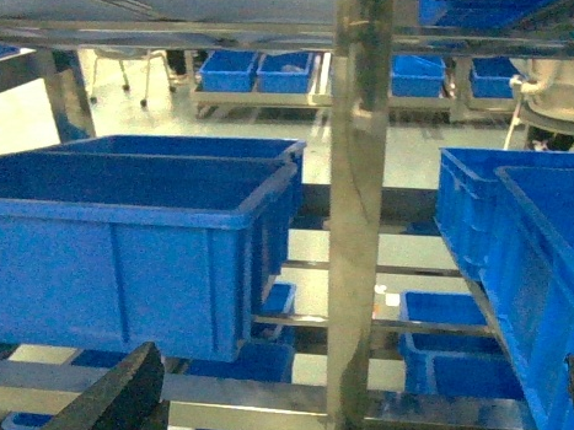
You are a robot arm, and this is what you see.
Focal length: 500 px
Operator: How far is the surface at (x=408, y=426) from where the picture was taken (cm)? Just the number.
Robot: 46.9
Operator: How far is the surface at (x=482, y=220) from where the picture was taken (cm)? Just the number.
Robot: 73.7
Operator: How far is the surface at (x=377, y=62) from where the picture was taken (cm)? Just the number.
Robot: 31.7
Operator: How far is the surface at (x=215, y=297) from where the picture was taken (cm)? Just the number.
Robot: 52.3
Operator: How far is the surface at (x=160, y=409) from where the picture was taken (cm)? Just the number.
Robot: 10.0
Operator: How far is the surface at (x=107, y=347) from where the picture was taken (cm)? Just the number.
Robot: 56.1
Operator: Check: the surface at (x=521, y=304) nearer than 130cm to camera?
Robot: yep
